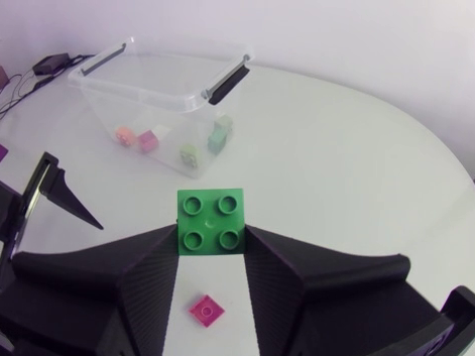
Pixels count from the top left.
1. Tell me if the green brick would slide into a 7 cm opening without touching the sides. (yes/no)
yes
